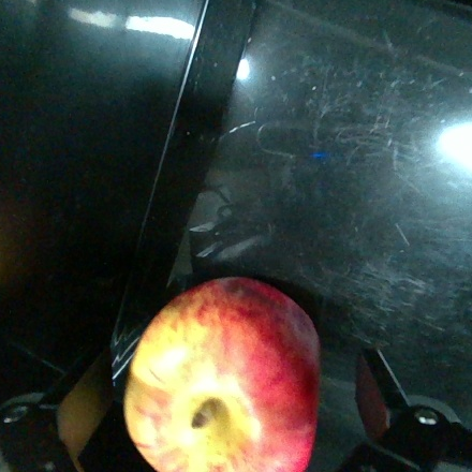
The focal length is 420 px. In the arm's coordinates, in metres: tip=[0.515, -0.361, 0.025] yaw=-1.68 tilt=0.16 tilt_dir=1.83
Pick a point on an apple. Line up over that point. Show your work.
Apple: pixel (222, 392)
Where the gripper would land: (234, 376)
Offset right in the picture ≈ 0.003 m
Offset up in the picture ≈ 0.014 m (as if seen from straight overhead; perspective puts the point's pixel below the landing spot)
Picture right, in the arm's axes = (cos(yaw), sin(yaw)) = (cos(-1.68), sin(-1.68)) = (-0.109, -0.994)
Picture up, in the arm's axes = (-sin(yaw), cos(yaw)) = (0.994, -0.109)
Move = offset right * picture right + offset up * picture up = 0.003 * (-0.109, -0.994) + 0.014 * (0.994, -0.109) = (0.014, -0.005) m
New position = tip + move = (0.515, -0.361) + (0.014, -0.005) = (0.529, -0.366) m
Length of the move = sqrt(0.014^2 + (-0.005)^2) = 0.015 m
Lined up before the move (within 0.02 m)? 0.015 < 0.02, so yes
